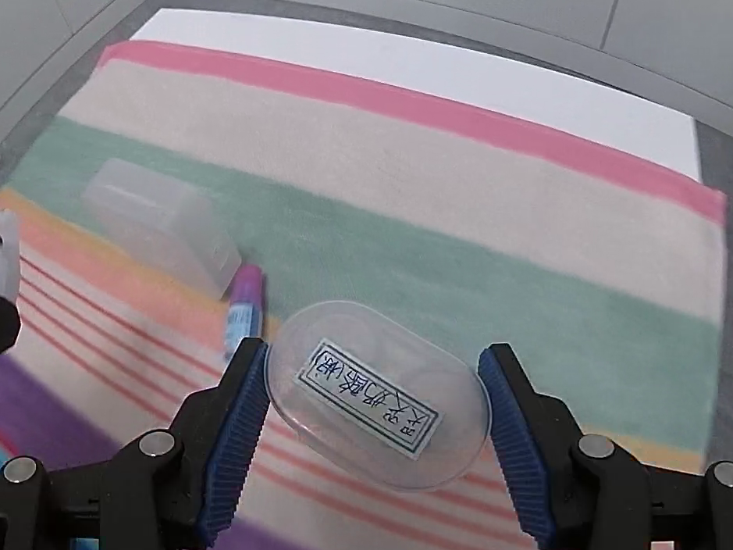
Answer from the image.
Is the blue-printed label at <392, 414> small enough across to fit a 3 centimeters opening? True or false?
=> true
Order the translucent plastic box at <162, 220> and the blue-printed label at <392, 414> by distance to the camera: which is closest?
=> blue-printed label
